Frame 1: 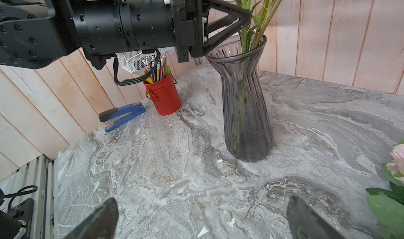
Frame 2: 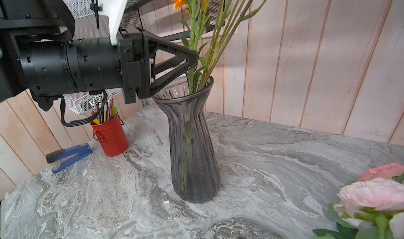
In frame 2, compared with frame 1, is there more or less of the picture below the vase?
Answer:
less
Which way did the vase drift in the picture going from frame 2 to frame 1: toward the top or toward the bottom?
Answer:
toward the top
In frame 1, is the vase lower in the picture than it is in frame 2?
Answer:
no
